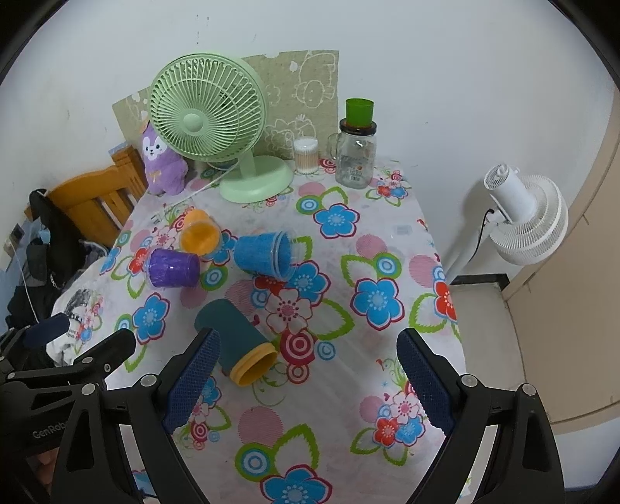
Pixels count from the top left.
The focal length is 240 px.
Q: How much distance lies between the spot at pixel (469, 379) and the spot at pixel (200, 73), point to point? Report lengths in inches. Use a full sentence.
A: In the real scene, the spot at pixel (469, 379) and the spot at pixel (200, 73) are separated by 16.2 inches, point to point.
Q: How far away does the spot at pixel (199, 280) sit from the point where this was shot? Report lengths in inches. Use a full sentence.
A: The spot at pixel (199, 280) has a depth from the camera of 15.1 inches.
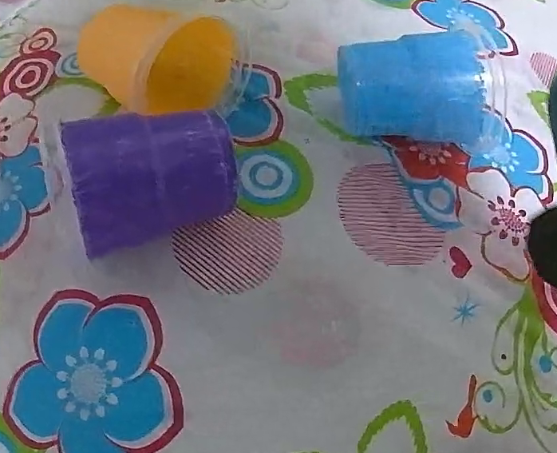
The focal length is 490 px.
Q: How much distance lies between the blue cup at (420, 88) and the purple cup at (148, 179), point to point? Report lengths in inches. Use a full sentence.
A: In the real scene, the blue cup at (420, 88) and the purple cup at (148, 179) are separated by 5.7 inches, point to point.
Q: How far away does the blue cup at (420, 88) sit from the point where this was shot? Report lengths in inches. Use a full sentence.
A: The blue cup at (420, 88) has a depth from the camera of 9.6 inches.
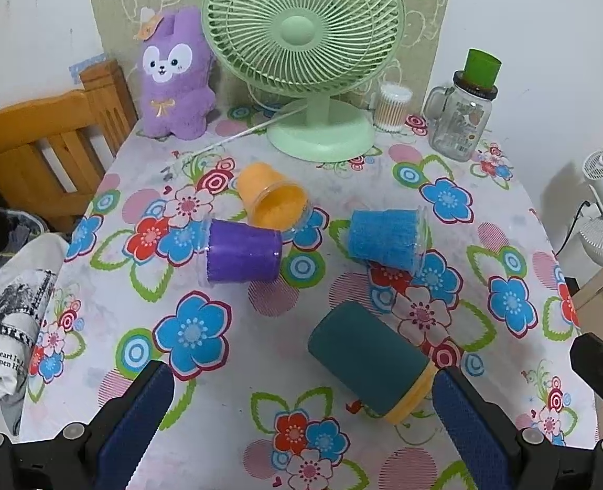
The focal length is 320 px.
Q: How much distance lies between the wooden chair at (36, 153) and the purple plush toy at (176, 75), point to point? Report lengths in inches. Use a full sentence.
A: In the real scene, the wooden chair at (36, 153) and the purple plush toy at (176, 75) are separated by 19.1 inches, point to point.
Q: How far away does the purple plush toy at (176, 75) sit from the point where this was shot? Report lengths in inches. Use a full sentence.
A: The purple plush toy at (176, 75) has a depth from the camera of 17.0 inches.
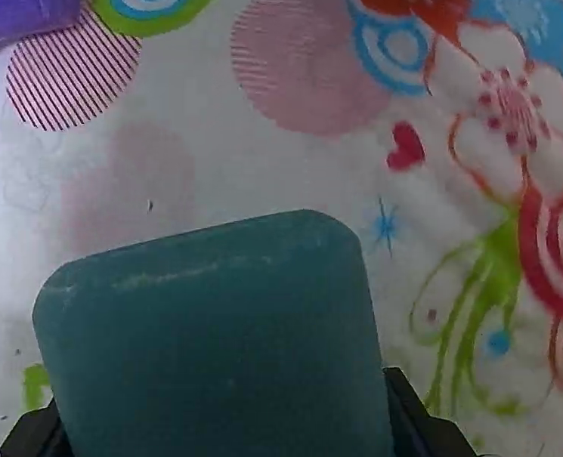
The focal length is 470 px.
Q: How much distance lies between the dark green cup at (232, 416) and the spot at pixel (393, 287), point to point? Report lengths in inches. Use a full sentence.
A: In the real scene, the dark green cup at (232, 416) and the spot at pixel (393, 287) are separated by 3.3 inches, point to point.
Q: How far away does the spot at pixel (459, 394) sit from the point where this was shot? Report lengths in inches. Use a full sentence.
A: The spot at pixel (459, 394) has a depth from the camera of 5.4 inches.
